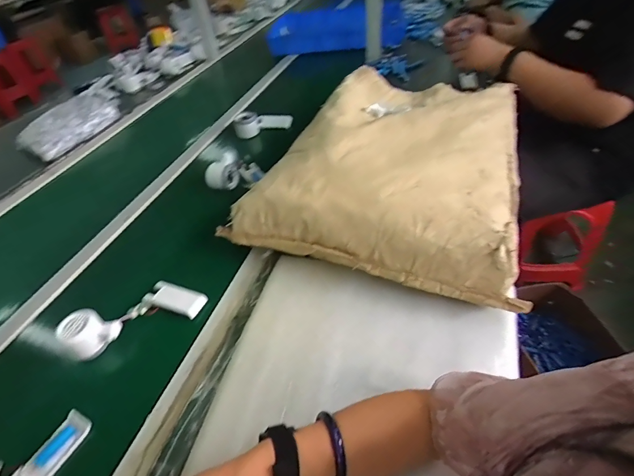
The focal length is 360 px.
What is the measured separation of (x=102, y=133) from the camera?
1.080 m

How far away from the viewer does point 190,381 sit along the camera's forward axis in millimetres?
501

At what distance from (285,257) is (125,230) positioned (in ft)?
1.277

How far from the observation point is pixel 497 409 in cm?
28.4

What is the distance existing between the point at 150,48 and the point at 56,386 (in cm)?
133.1

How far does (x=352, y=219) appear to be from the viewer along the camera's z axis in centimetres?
52.7

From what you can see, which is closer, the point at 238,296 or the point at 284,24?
the point at 238,296

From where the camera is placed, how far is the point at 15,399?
62.2cm

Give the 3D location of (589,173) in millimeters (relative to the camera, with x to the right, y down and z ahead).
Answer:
(818, -193, 1082)

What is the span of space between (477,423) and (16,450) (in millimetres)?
731

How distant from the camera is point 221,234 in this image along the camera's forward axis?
0.637m

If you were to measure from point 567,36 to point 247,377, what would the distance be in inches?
49.28

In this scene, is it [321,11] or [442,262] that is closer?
[442,262]

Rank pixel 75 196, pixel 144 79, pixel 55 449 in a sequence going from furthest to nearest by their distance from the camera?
pixel 144 79 → pixel 75 196 → pixel 55 449

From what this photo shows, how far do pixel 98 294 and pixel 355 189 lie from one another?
579 millimetres

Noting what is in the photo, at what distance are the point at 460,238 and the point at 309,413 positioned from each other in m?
0.314

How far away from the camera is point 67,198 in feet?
2.476

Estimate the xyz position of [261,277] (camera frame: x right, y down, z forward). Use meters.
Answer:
(-0.096, 0.069, 0.614)

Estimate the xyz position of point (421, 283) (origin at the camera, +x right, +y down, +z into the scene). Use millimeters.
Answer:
(152, 66, 523)

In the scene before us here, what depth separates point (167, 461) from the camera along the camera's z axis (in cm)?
43.6

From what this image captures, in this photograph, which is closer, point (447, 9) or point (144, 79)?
point (144, 79)

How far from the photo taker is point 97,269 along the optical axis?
74.0 centimetres

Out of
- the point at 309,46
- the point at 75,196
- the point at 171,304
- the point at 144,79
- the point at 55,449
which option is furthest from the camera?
the point at 309,46
